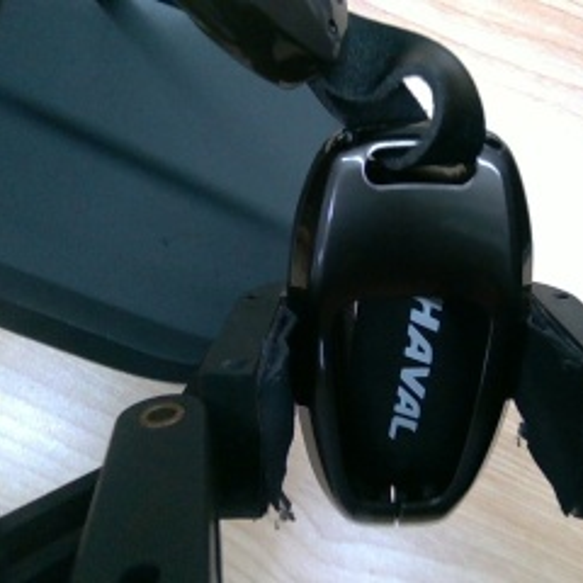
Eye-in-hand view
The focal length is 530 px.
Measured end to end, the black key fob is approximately 0.068 m.
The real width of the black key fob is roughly 0.038 m.
